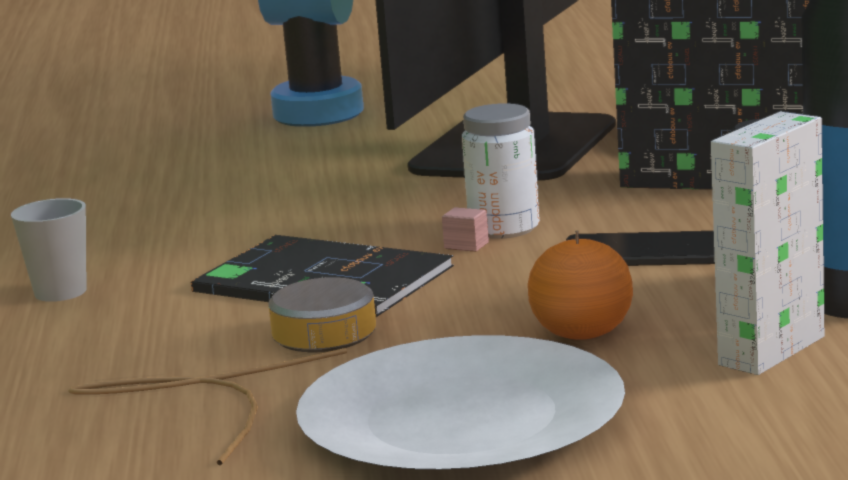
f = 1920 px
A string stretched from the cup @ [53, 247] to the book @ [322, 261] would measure 0.2m.
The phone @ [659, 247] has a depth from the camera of 1.7m.
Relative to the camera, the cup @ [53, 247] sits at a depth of 1.7m.
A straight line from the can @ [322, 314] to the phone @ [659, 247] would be 0.3m long.
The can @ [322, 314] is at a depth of 1.5m.
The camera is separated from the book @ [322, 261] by 1.7m.
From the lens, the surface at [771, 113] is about 1.8m away.
